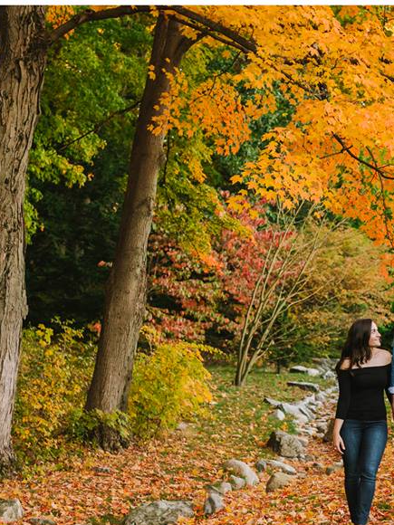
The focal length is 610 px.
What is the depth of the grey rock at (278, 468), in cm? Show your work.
Opposite edges: (263, 460), (297, 472)
Real span: about 39.6 cm
Span in the image = sqrt((297 - 263)^2 + (472 - 460)^2) = 36 px
Depth = focal length * real span / span in the image = 610 * 39.6 / 36 = 671.0 cm
